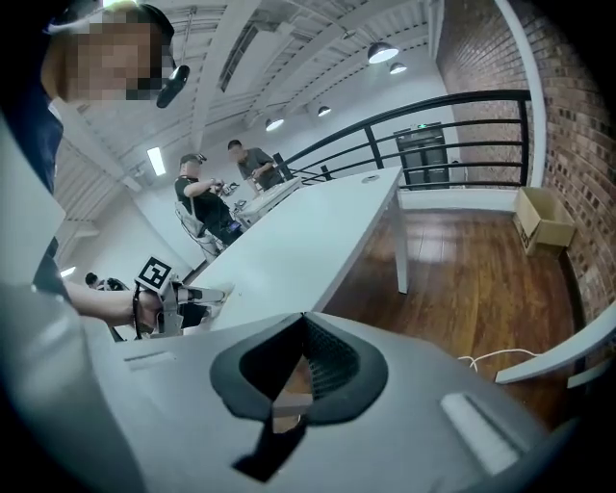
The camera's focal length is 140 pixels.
From the camera's viewpoint, the closer of point <289, 191> and point <335, 146> is point <289, 191>.
The image puts point <391, 126> at a depth of 10.7 feet.
The distance between the lens and point <243, 137> is 10.7 feet.
In camera coordinates, point <356, 142> has a depth of 12.2 feet.
The camera depth at point <204, 175> is 9.5 feet.
From point <243, 137> to point <204, 175> it is 5.0 feet.
The camera is separated from point <234, 157> by 4.5 feet.
